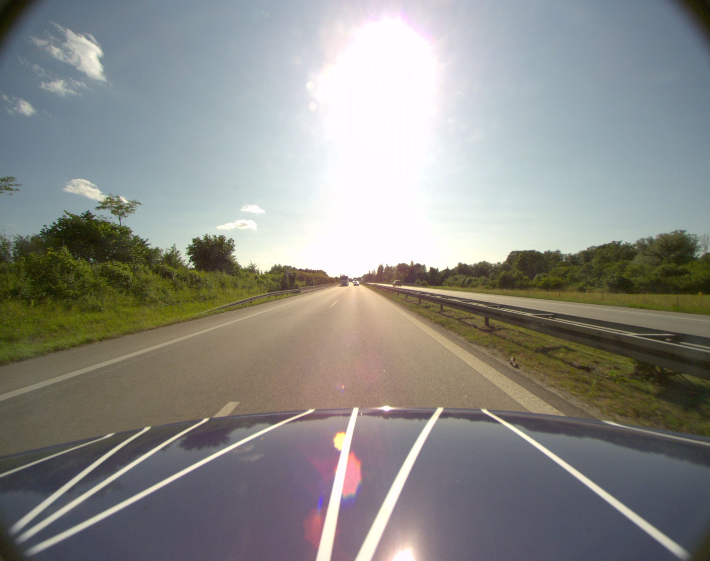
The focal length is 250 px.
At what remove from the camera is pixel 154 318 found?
12871mm

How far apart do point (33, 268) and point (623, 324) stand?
23.2 meters

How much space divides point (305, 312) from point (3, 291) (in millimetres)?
10962

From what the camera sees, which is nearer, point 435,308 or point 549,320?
point 549,320

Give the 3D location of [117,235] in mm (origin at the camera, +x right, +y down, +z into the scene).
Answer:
(-14639, -2895, 15267)

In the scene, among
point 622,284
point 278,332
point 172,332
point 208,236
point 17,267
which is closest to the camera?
point 278,332

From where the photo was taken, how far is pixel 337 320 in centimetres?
1046

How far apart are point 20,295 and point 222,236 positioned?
805 inches

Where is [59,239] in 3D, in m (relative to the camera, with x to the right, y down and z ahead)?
(-15.80, -2.31, 13.25)

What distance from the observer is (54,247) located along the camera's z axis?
12591 millimetres

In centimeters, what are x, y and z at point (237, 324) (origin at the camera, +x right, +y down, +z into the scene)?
(-505, 175, 1056)

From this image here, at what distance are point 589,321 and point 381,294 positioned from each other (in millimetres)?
18525

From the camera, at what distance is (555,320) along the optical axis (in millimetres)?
9929

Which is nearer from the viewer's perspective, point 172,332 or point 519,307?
point 172,332

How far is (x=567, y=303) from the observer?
17582mm

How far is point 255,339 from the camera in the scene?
7573mm

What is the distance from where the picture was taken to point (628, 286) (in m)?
43.2

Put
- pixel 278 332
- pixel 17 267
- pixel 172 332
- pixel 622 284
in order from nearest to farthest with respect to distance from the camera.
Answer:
pixel 278 332 < pixel 172 332 < pixel 17 267 < pixel 622 284

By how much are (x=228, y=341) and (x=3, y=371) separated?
4.45 m

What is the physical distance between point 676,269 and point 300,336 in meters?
61.6

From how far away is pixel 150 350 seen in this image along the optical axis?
6753 millimetres

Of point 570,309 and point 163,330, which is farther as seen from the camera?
point 570,309

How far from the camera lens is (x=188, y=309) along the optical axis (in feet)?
52.0
